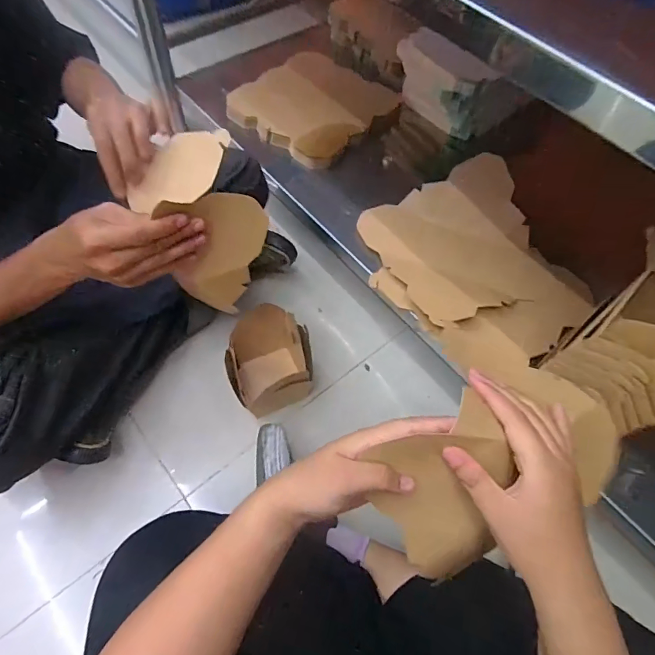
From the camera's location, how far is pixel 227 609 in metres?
0.297

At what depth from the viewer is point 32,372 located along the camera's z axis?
46.6 cm

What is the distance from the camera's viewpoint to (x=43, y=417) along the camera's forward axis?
47.9cm

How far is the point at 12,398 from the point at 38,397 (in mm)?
26

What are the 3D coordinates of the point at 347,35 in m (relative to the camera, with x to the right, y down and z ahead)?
(0.038, -0.573, 0.882)

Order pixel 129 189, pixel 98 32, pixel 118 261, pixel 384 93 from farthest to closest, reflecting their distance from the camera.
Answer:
pixel 98 32
pixel 384 93
pixel 129 189
pixel 118 261

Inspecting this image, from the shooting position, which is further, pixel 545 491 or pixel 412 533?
pixel 412 533

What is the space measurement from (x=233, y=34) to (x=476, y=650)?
113.0cm

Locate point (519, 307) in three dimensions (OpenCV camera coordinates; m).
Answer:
(0.267, -0.026, 0.615)

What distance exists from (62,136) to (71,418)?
425 millimetres

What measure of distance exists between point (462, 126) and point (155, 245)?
1.970 ft

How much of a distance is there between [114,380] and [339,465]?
39.8 cm

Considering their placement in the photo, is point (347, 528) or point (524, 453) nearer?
point (524, 453)

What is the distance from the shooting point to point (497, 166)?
64.9cm

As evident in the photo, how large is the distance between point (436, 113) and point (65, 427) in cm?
75.3

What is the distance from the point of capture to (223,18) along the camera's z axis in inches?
36.12

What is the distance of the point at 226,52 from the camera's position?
3.058 feet

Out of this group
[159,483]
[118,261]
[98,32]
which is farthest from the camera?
[98,32]

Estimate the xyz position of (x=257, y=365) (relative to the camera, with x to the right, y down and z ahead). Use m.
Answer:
(-0.105, 0.058, 0.642)

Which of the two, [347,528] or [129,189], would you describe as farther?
[347,528]

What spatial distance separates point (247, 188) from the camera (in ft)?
2.034

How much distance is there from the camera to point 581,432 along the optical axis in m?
0.404

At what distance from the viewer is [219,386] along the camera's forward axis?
2.073 ft
